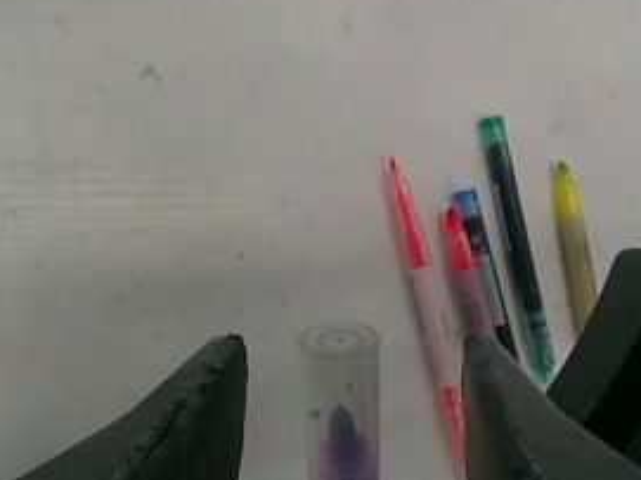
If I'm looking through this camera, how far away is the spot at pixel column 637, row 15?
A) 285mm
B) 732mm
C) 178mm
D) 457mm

D) 457mm

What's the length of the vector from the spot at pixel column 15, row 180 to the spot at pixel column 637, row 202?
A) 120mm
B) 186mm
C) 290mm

C) 290mm

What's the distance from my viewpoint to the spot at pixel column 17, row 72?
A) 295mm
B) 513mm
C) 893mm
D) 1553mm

A) 295mm

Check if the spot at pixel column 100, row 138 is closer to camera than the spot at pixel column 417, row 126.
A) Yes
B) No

A) Yes

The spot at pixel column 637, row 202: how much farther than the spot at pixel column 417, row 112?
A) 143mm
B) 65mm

B) 65mm

